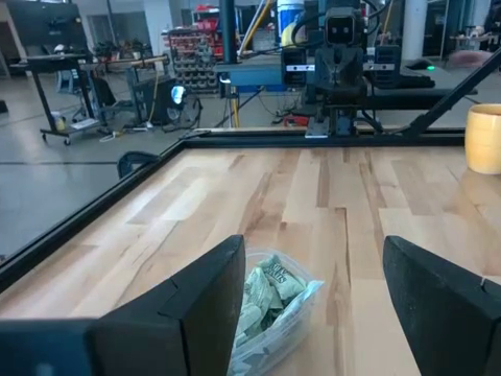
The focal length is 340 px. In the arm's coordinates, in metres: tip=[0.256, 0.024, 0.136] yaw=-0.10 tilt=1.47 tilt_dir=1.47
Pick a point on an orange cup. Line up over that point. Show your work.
Orange cup: at (498, 121)
Going straight down, the gripper lands: below the picture
Error right in the picture ≈ 0.258 m
Error up in the picture ≈ 0.328 m
Picture right, in the arm's axes = (cos(yaw), sin(yaw)) = (cos(-0.10), sin(-0.10)) = (0.995, -0.100)
Picture up, in the arm's axes = (-sin(yaw), cos(yaw)) = (0.100, 0.995)
Move = error right × picture right + error up × picture up = 0.258 × (0.995, -0.100) + 0.328 × (0.100, 0.995) = (0.290, 0.301) m
Goal = tip + move = (0.256, 0.024) + (0.290, 0.301) = (0.546, 0.325) m
Distance to move = √(0.290² + 0.301²) = 0.418 m
Lined up already (within 0.02 m)? 0.418 ≥ 0.02, so no
